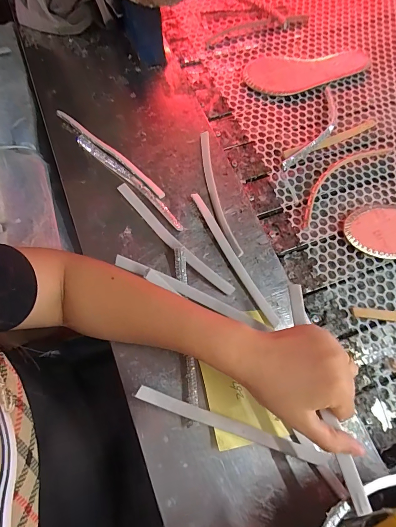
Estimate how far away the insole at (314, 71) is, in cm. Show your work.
Edges: (243, 74), (368, 65)
Physical span: about 22.4 cm
Span in the image = sqrt((368 - 243)^2 + (74 - 65)^2) = 125 px
Focal length: about 310 px
Distance = focal length * physical span / span in the image = 310 * 22.4 / 125 = 55.6 cm
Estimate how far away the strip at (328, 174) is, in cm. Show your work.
Edges: (303, 228), (390, 149)
Physical span: about 18.3 cm
Span in the image = sqrt((390 - 303)^2 + (228 - 149)^2) = 118 px
Distance = focal length * physical span / span in the image = 310 * 18.3 / 118 = 48.1 cm
